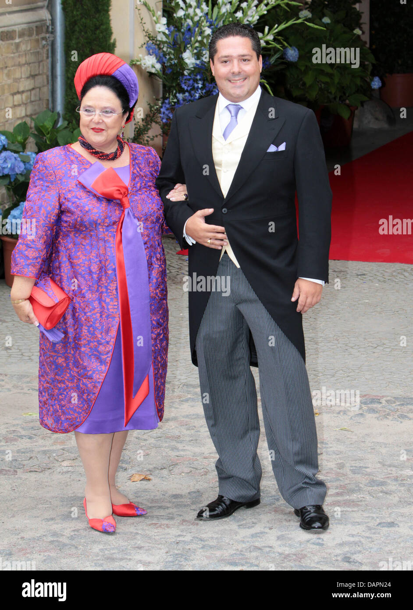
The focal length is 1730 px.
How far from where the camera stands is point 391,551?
21.0 feet

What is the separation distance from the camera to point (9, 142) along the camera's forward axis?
1429cm

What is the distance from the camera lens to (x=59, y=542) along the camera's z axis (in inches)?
259

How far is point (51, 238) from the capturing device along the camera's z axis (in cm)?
644

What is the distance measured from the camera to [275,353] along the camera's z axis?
6.66 m

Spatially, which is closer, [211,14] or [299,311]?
[299,311]

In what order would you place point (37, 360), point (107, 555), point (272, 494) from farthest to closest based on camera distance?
point (37, 360) → point (272, 494) → point (107, 555)

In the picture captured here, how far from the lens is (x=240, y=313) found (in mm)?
6777

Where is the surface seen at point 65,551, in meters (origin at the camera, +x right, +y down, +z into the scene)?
(-0.52, 0.92, 6.43)

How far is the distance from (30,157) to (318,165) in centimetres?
784

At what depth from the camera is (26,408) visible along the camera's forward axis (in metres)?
9.59

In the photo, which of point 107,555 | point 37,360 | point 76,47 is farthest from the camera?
point 76,47

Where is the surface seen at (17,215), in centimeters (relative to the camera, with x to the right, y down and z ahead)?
(-149, -71, 1362)

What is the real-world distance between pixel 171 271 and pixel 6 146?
79.0 inches

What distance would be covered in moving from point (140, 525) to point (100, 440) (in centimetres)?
41

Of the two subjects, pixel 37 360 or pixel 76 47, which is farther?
pixel 76 47

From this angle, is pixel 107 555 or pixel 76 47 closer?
pixel 107 555

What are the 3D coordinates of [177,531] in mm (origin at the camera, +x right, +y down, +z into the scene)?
(-115, 892, 6801)

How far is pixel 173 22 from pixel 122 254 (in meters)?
11.3

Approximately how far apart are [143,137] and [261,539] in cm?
1125

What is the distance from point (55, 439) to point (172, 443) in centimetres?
60

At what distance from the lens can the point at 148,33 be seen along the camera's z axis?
17.5 m
